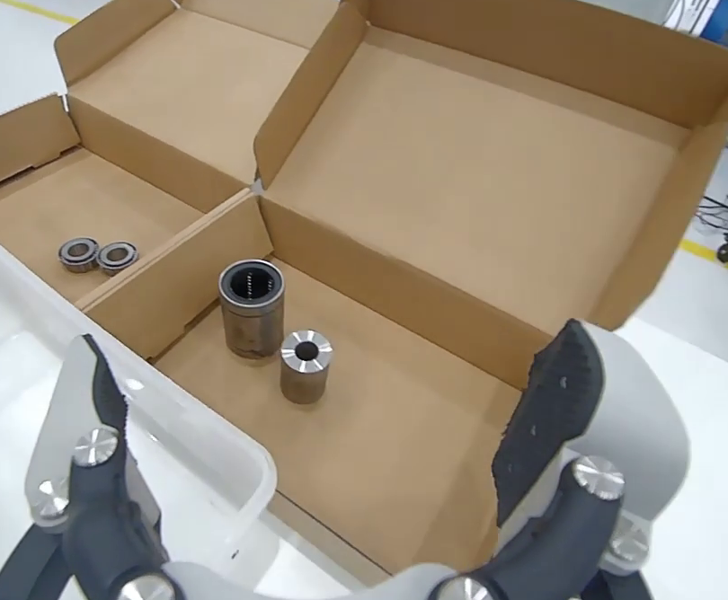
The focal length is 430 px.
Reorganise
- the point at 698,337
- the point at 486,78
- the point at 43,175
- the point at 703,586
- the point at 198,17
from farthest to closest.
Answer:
1. the point at 698,337
2. the point at 198,17
3. the point at 43,175
4. the point at 486,78
5. the point at 703,586

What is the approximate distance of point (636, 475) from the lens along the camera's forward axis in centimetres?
8.2

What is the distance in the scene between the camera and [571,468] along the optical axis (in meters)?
0.080

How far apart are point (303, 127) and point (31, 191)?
32.8cm

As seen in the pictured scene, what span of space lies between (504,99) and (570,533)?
0.388 metres

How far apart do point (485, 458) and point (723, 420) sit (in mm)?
230

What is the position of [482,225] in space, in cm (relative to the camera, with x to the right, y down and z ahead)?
(9.5, -6.1, 36.3)

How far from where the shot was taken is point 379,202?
1.257 feet

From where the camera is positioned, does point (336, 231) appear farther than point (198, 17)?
No

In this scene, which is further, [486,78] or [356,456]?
[486,78]

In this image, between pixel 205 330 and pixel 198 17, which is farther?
pixel 198 17

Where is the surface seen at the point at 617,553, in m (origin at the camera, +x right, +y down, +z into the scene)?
(0.047, 0.047, 0.079)

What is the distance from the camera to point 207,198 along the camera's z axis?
45.5 cm

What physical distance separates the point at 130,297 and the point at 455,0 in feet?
1.207

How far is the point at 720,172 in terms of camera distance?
216.5 centimetres

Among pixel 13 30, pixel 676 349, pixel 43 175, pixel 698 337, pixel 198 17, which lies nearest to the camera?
pixel 676 349

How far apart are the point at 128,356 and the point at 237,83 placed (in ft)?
1.228

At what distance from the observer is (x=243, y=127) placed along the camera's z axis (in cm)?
45.4

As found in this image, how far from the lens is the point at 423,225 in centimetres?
37.1

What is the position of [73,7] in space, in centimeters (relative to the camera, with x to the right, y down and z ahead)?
(-185.8, -188.5, 254.1)

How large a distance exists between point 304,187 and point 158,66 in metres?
0.292

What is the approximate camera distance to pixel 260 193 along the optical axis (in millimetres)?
405

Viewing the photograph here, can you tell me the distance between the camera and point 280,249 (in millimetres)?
431
